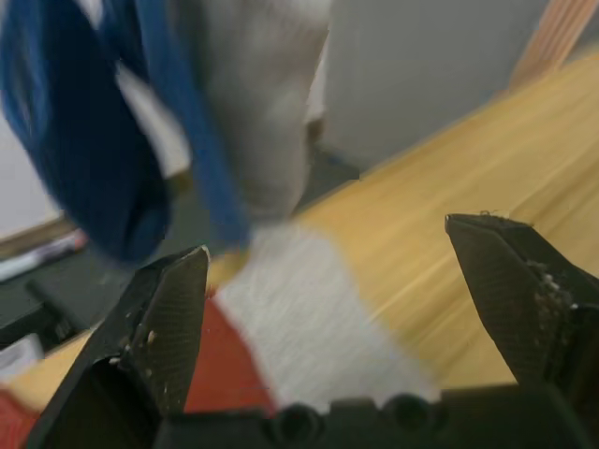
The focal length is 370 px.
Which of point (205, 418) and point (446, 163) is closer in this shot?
point (205, 418)

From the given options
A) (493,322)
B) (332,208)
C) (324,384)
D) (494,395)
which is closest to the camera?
(494,395)

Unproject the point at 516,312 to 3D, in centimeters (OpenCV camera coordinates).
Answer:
(4.3, 1.8, 7.4)

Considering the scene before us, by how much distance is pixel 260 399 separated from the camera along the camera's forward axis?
0.199 metres

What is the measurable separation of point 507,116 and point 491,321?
34.3 centimetres

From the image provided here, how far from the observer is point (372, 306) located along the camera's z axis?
0.788 feet

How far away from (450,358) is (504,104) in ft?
0.908

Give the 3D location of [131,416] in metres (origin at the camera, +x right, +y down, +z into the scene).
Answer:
(-0.030, 0.034, 0.065)

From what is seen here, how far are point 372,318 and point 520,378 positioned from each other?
0.537ft

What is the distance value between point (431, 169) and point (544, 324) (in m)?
0.269

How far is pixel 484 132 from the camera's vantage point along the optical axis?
34.8 centimetres

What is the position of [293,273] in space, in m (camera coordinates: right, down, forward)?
(-0.005, 0.034, 0.250)

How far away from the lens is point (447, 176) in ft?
1.030

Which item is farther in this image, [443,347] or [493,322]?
[443,347]

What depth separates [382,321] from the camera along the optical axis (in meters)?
0.235

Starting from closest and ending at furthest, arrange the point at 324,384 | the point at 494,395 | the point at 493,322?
the point at 494,395 → the point at 493,322 → the point at 324,384

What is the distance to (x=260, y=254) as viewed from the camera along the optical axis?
10.07 inches

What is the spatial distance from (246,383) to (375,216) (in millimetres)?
153

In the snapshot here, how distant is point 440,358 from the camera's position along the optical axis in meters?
0.225

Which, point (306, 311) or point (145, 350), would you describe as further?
point (306, 311)

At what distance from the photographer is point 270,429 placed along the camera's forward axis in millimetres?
54

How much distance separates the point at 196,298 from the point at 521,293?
0.074 metres

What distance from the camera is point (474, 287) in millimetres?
94
